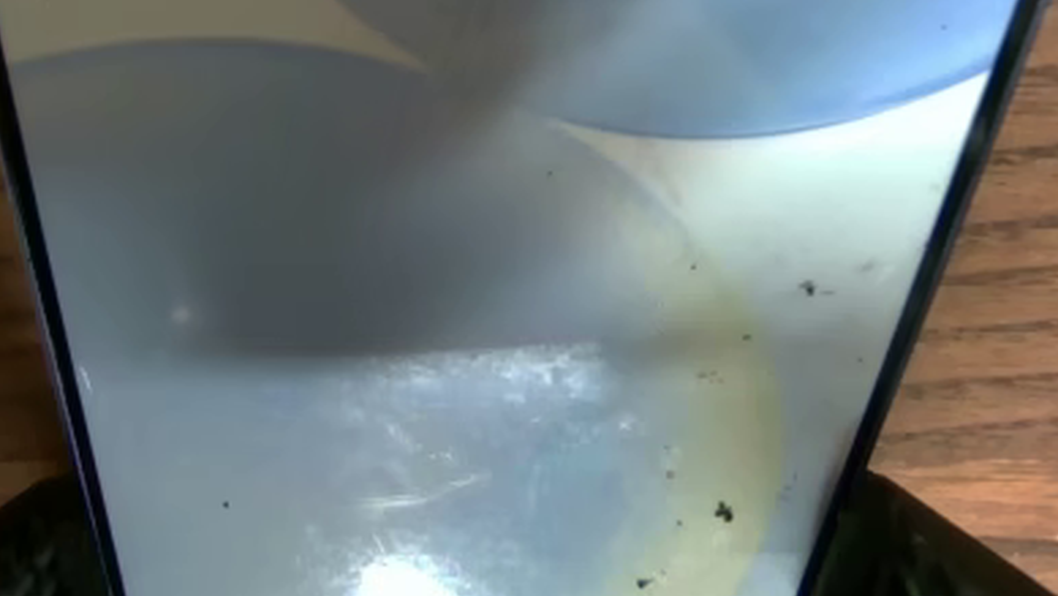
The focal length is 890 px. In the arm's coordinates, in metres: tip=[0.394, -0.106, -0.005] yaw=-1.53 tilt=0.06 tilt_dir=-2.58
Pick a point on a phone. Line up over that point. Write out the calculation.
Phone: at (496, 88)
Going straight down, the gripper lands at: (420, 529)
Offset right in the image ≈ 0.006 m
Offset up in the image ≈ 0.051 m
Image right, in the arm's axes = (cos(yaw), sin(yaw)) = (cos(-1.53), sin(-1.53)) = (0.041, -0.999)
Image up, in the arm's axes = (-sin(yaw), cos(yaw)) = (0.999, 0.041)
Move = offset right × image right + offset up × image up = 0.006 × (0.041, -0.999) + 0.051 × (0.999, 0.041) = (0.051, -0.004) m
New position = tip + move = (0.394, -0.106) + (0.051, -0.004) = (0.445, -0.110) m
Distance to move = √(0.051² + (-0.004)²) = 0.051 m
Lined up to begin with (within 0.02 m)? 0.051 ≥ 0.02, so no
